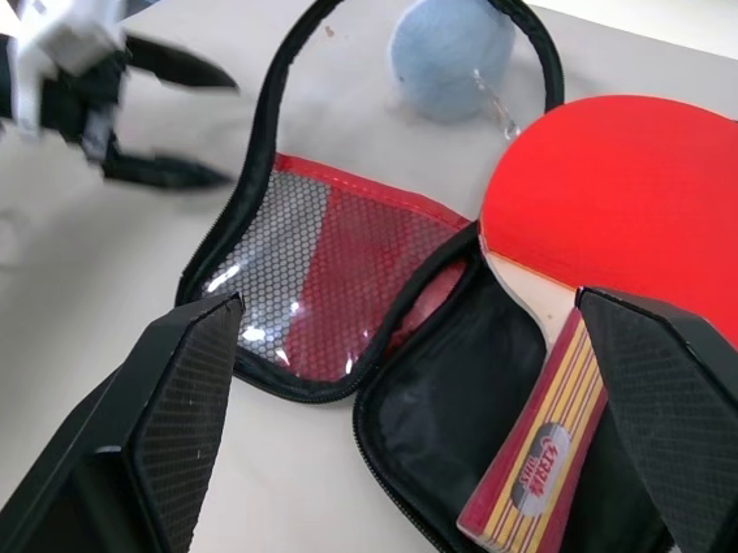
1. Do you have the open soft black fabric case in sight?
Yep
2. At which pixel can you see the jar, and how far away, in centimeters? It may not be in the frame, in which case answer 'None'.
None
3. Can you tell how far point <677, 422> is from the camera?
It's roughly 7.4 centimetres from the lens.
